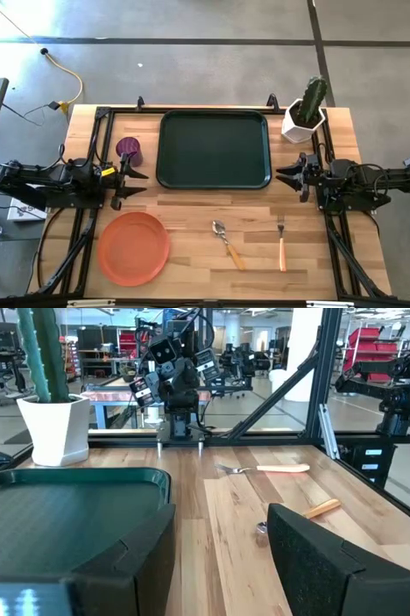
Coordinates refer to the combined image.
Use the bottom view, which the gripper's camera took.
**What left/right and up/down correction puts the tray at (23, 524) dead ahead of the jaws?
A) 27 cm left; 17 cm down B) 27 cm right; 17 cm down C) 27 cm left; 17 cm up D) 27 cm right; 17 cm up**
A)

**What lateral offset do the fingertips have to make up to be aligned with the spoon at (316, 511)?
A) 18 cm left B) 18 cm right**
B)

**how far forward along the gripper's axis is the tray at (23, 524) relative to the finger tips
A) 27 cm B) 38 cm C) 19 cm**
A)

